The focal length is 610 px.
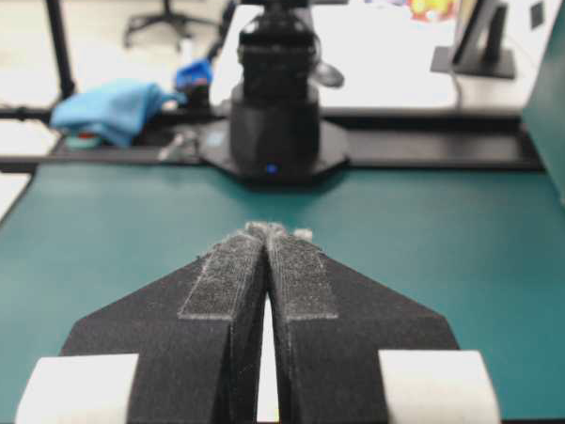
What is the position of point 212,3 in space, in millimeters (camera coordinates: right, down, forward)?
(-444, -1333, 3921)

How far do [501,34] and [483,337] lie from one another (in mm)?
886

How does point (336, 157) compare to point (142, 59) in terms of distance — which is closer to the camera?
point (336, 157)

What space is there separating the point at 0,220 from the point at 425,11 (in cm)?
121.6

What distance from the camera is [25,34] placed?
3.553 metres

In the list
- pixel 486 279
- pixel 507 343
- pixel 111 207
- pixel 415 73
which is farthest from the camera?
pixel 415 73

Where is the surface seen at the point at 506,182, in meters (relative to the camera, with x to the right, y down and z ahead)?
(0.295, -0.038, 0.810)

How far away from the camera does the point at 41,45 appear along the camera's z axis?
3365mm

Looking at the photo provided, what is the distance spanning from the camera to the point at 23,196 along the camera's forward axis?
0.737 meters

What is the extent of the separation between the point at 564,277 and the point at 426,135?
35.3 centimetres

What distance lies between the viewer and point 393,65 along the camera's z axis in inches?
47.36

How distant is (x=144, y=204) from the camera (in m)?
0.730

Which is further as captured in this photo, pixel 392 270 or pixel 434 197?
pixel 434 197

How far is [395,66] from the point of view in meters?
1.198

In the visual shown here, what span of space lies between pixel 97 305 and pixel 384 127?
548 millimetres

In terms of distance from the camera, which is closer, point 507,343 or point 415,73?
point 507,343

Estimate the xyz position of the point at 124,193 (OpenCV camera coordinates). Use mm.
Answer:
(-195, -23, 753)

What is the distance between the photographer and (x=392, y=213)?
0.730 meters

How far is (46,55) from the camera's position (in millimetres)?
3220

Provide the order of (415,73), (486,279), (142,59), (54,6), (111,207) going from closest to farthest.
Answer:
(486,279), (111,207), (54,6), (415,73), (142,59)

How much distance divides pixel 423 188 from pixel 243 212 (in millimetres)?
239

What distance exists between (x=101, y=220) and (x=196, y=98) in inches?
12.74

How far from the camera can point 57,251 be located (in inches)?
25.29
